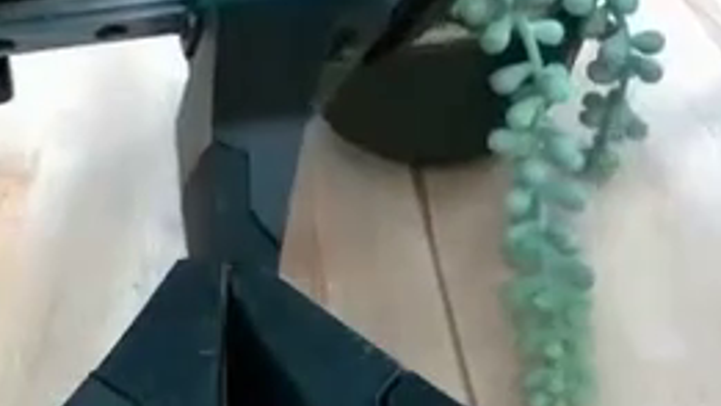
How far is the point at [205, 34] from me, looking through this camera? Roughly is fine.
About 140 millimetres.
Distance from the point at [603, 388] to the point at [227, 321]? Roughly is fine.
About 175 millimetres.
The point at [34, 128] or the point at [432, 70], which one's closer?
The point at [432, 70].
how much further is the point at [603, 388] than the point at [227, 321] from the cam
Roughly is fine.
About 156 millimetres.
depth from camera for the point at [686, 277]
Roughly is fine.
About 276 millimetres.
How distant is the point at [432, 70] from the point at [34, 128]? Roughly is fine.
About 163 millimetres.
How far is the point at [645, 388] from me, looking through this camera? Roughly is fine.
About 246 millimetres.
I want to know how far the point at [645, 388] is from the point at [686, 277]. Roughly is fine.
About 43 millimetres.
